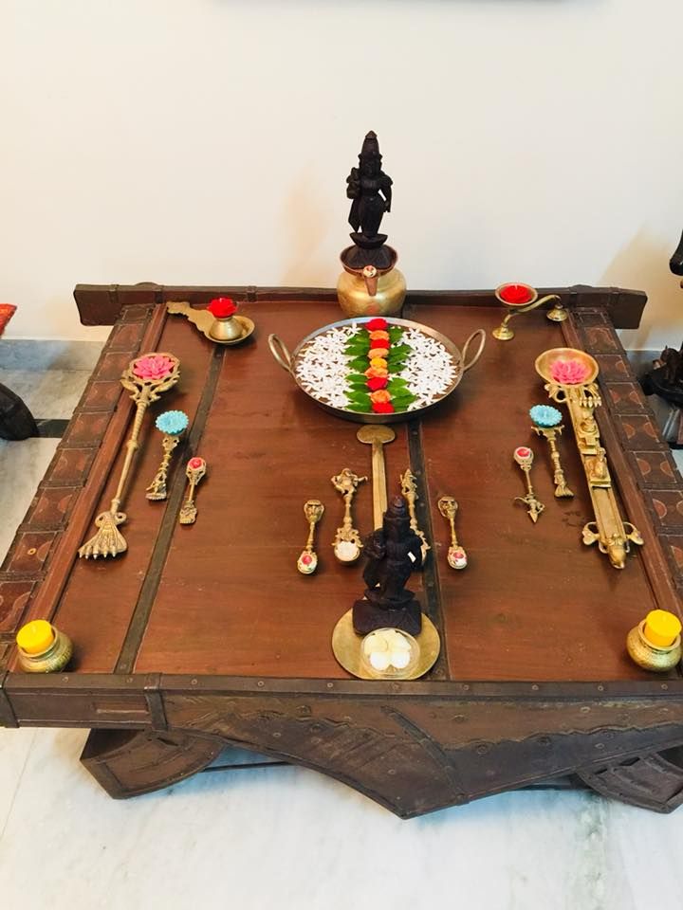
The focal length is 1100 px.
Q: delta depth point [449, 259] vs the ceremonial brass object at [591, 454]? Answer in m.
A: 0.67
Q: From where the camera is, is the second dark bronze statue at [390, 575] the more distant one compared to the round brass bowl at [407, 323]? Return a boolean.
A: False
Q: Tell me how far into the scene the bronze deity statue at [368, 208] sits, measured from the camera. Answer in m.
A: 2.06
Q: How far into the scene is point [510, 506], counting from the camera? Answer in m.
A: 1.85
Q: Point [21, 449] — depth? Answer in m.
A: 2.58
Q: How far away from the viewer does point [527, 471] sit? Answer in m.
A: 1.89
